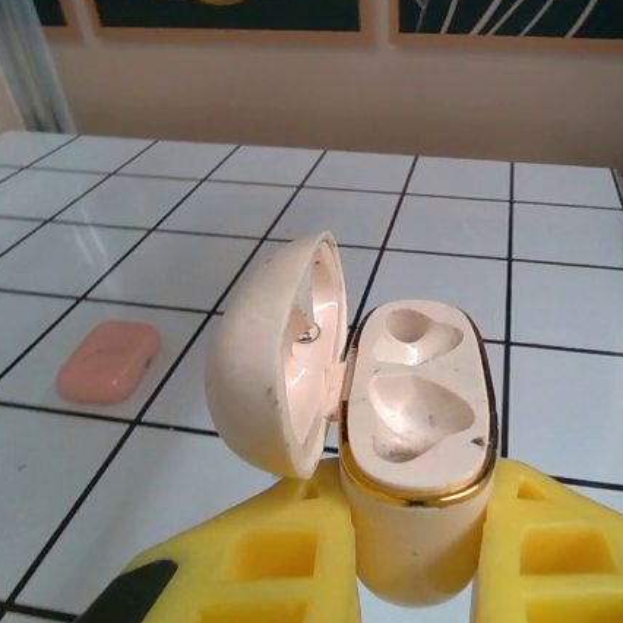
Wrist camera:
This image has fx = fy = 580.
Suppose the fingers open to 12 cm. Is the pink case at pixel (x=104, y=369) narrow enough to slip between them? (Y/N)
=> Y
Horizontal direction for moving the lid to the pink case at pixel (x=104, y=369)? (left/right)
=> left
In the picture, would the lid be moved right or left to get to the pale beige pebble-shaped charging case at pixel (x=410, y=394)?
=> right
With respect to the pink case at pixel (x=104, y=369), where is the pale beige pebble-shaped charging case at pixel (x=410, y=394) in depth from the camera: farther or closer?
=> closer
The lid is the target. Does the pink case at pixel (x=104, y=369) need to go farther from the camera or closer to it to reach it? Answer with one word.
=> closer
